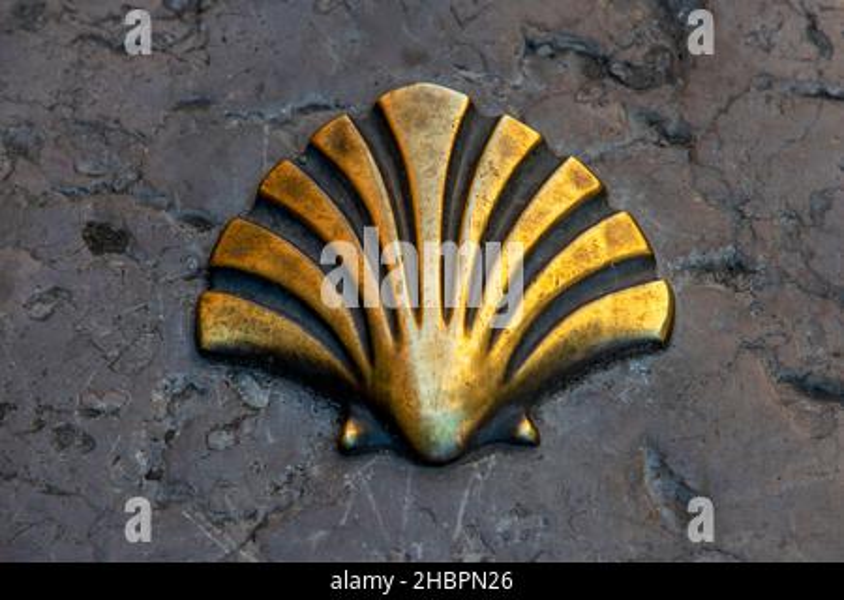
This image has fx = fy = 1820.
<question>Distance of the golden scallop shell from the lens?</question>
<answer>about 390 mm</answer>
<question>Camera-to-spot at x=831, y=248 range?</question>
<answer>about 411 mm</answer>
<question>What's the depth to the spot at x=430, y=488?</question>
<answer>about 388 mm</answer>
<question>What's the straight distance from the golden scallop shell located at x=434, y=344 over to the spot at x=430, y=488?</question>
<answer>about 31 mm</answer>
<question>what depth is the spot at x=597, y=456 at</question>
<answer>about 392 mm</answer>
<question>How far is it from the spot at x=831, y=248 over to the spot at x=310, y=417?</question>
<answer>about 123 mm</answer>
<question>Quick one: depth of the spot at x=310, y=417?</question>
<answer>about 396 mm</answer>
